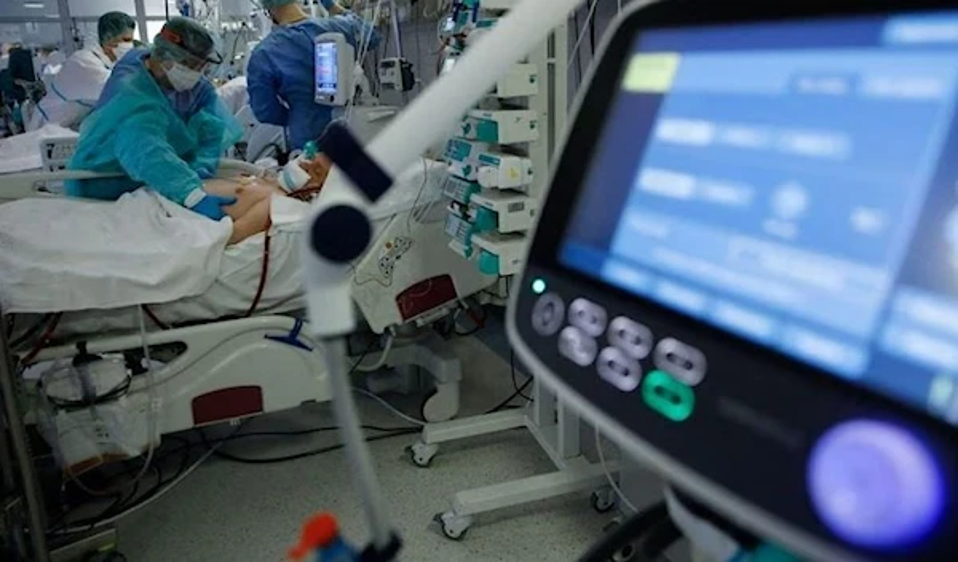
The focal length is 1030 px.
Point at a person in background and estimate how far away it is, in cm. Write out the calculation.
Location: (158, 123)
Edges: (117, 198), (195, 21)
Size in the image = √((195 - 117)² + (198 - 21)²) = 193 px
Physical size ≈ 73.0 cm
Distance from the camera = focal length · physical size / size in the image = 1030 · 73.0 / 193 = 389.6 cm
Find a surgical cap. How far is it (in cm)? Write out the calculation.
Location: (184, 40)
Edges: (154, 39), (213, 43)
Size in the image = √((213 - 154)² + (43 - 39)²) = 59 px
Physical size ≈ 22.3 cm
Distance from the camera = focal length · physical size / size in the image = 1030 · 22.3 / 59 = 389.3 cm
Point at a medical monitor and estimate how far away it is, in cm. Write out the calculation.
Location: (332, 69)
Edges: (332, 34), (334, 104)
Size in the image = √((334 - 332)² + (104 - 34)²) = 70 px
Physical size ≈ 31.6 cm
Distance from the camera = focal length · physical size / size in the image = 1030 · 31.6 / 70 = 465.0 cm
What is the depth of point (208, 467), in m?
3.896
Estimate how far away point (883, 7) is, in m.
1.641
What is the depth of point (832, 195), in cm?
165.2
